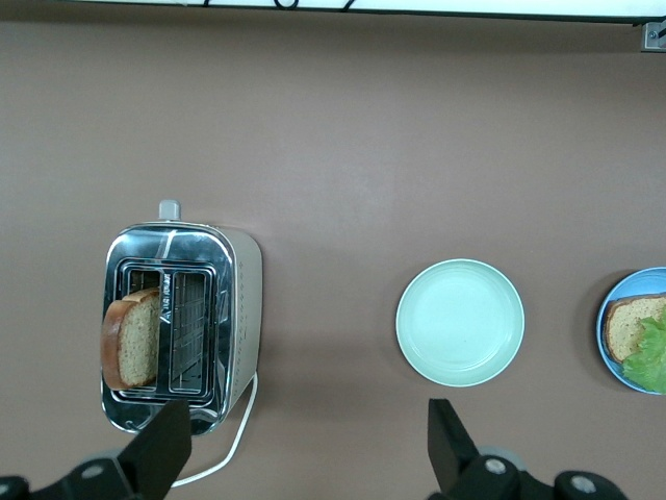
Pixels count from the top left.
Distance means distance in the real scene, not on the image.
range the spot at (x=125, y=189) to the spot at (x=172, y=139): 4 in
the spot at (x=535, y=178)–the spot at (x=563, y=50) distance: 8 in
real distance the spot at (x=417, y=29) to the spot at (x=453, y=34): 2 in
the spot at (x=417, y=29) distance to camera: 25 in
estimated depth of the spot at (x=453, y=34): 25 in
